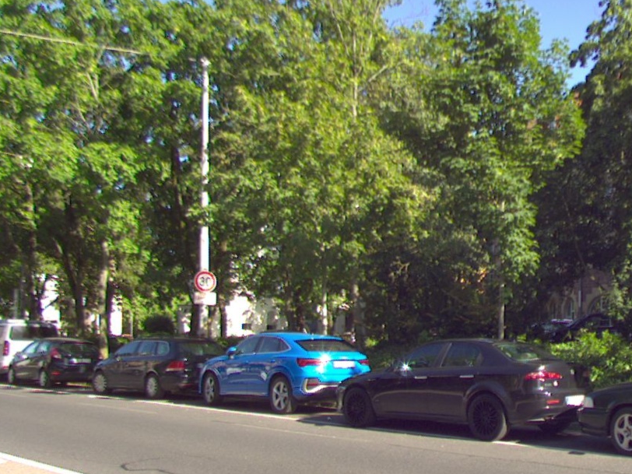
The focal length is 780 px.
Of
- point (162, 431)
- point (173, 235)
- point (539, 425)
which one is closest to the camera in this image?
point (539, 425)

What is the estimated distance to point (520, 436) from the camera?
32.9ft

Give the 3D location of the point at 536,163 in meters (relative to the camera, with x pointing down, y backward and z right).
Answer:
(-1.38, -14.28, 4.12)

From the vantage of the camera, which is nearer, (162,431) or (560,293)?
(162,431)

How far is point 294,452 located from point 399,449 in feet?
4.89

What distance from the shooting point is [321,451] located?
10.9 metres

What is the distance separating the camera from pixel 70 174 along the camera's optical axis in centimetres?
2355

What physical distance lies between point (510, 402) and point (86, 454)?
5.81 metres

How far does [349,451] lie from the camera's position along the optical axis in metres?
10.9

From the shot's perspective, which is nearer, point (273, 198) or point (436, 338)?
point (273, 198)

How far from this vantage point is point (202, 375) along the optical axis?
56.8 feet

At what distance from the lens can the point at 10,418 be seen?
17082mm

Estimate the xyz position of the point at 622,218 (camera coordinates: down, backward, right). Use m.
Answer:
(-0.52, -18.24, 7.48)

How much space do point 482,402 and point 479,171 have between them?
4.39 m

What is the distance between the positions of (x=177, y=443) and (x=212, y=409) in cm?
463

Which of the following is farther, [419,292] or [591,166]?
[419,292]

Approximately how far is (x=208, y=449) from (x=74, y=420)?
6.08 m

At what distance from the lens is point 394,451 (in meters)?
10.8

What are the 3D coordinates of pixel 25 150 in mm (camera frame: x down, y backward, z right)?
(-2245, -23889, -7876)

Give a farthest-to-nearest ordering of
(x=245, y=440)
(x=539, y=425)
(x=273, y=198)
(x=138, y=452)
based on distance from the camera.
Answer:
(x=273, y=198) → (x=245, y=440) → (x=138, y=452) → (x=539, y=425)

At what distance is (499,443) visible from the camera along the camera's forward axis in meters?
10.2

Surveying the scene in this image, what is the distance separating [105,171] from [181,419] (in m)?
9.78

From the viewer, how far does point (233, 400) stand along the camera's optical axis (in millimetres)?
16152
